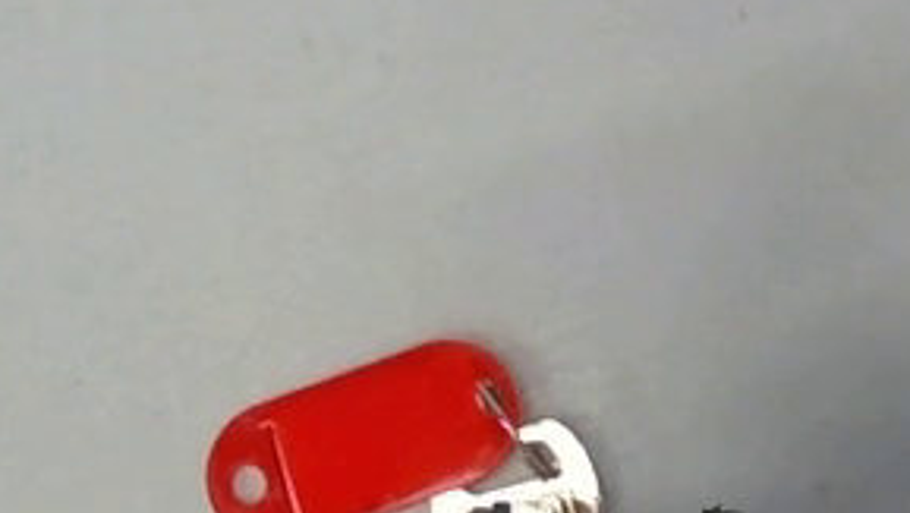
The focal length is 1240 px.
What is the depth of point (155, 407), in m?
0.186
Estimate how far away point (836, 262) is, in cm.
18.2
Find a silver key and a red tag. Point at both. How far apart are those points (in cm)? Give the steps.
Silver key: at (552, 508), depth ≈ 18.0 cm
Red tag: at (398, 429), depth ≈ 17.8 cm
Gap across the image ≈ 2.5 cm
Depth gap = 18.0 − 17.8 = 0.2 cm
Total distance = √(gap across the image² + depth gap²) = √(2.5² + 0.2²) = 2.5 cm
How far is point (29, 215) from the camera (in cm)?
18.9
